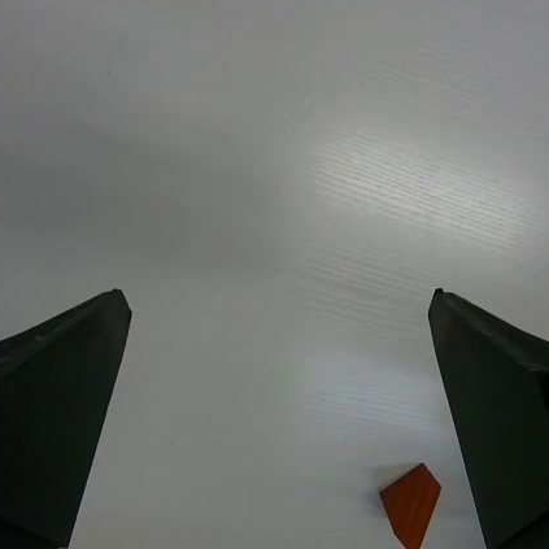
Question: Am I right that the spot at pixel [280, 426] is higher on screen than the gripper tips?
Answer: no

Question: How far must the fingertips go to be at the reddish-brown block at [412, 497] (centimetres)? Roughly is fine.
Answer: 30 cm

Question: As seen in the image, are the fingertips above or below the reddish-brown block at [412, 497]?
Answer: above

